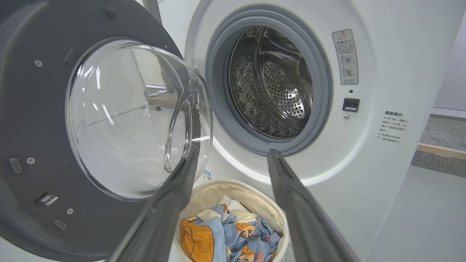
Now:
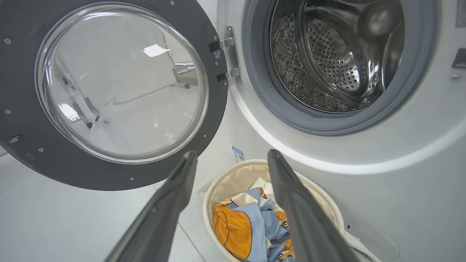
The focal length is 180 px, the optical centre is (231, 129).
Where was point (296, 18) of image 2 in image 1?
[253, 59]
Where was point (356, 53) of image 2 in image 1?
[300, 89]
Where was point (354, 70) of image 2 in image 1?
[299, 102]
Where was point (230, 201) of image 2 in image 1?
[196, 217]
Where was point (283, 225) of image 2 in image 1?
[241, 235]
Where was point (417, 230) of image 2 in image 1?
[344, 230]
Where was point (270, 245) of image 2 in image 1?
[230, 253]
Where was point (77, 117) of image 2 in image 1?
hidden
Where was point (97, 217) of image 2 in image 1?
hidden
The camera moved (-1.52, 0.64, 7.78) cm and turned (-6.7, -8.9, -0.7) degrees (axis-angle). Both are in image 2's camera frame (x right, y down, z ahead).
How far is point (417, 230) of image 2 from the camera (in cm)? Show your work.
Match in image 1: (344, 230)
Lens distortion: too large to triangulate
Depth by eye ~ 28.1 cm
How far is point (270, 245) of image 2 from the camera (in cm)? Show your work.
Match in image 1: (230, 253)
Lens distortion: small
Without the rotation = (230, 253) rotated by (6.7, 8.9, 0.7) degrees = (256, 225)
Parallax in y = 225 - 245 = -20 px
Pixels from centre = 225 - 129 = 96 px
Depth = (focal length * move down - pixels from centre * move ahead) / parallax = (180 * 0.64 - 96 * 7.78) / (-20) = (115.2 - 746.88) / (-20) = -631.68 / (-20) = 31.6 cm
